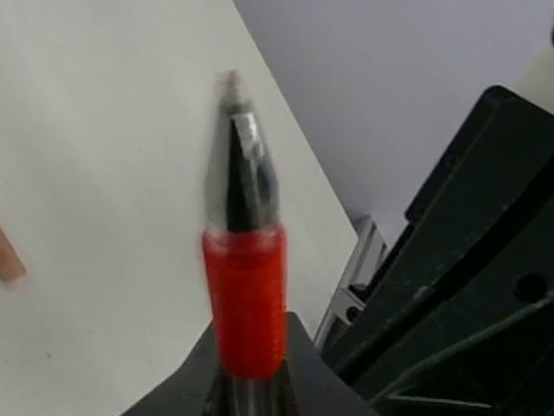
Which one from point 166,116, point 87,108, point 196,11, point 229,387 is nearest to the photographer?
point 229,387

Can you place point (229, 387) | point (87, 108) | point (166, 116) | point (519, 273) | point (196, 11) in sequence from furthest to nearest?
point (196, 11)
point (166, 116)
point (87, 108)
point (519, 273)
point (229, 387)

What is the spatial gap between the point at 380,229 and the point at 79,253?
0.54 metres

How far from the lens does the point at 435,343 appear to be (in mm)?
166

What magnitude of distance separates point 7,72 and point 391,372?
1.030 ft

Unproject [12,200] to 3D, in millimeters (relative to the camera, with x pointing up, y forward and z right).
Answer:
(4, 351, -140)

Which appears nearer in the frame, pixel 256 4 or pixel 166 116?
pixel 166 116

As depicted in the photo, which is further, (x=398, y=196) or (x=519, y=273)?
(x=398, y=196)

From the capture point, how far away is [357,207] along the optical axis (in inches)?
33.94

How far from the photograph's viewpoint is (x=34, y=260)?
0.35m

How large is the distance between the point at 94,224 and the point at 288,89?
0.47 metres

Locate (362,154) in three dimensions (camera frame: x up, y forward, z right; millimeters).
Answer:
(65, 833, 105)

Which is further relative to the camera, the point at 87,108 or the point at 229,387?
the point at 87,108

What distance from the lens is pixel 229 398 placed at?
0.11 meters

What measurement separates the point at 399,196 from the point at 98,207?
506 millimetres

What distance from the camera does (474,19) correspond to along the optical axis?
0.74 m

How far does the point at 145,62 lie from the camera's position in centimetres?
52.8

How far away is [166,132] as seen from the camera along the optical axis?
51.3cm

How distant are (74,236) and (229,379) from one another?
0.29 meters

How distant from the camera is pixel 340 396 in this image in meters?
0.10

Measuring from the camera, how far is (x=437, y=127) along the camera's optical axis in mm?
797

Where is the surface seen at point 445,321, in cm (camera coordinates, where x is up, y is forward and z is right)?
(-2.9, 16.9, 4.3)

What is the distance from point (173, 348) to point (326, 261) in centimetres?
29.6
